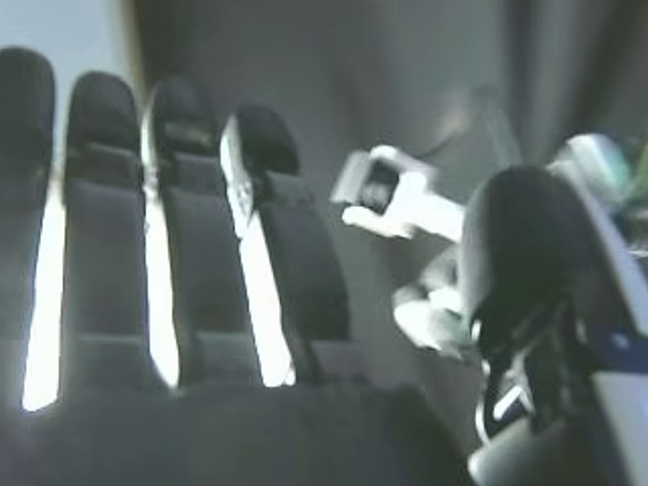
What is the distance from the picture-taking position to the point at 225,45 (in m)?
0.836

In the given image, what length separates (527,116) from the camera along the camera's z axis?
813 millimetres

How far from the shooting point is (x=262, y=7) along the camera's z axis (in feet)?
2.675

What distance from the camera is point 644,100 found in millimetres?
788

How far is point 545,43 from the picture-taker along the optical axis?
78.4 cm

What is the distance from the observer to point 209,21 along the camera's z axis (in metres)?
0.827

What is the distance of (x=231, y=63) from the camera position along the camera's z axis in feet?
2.762

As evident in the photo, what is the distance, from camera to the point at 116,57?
1.158 ft

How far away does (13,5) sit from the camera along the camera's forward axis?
0.275m
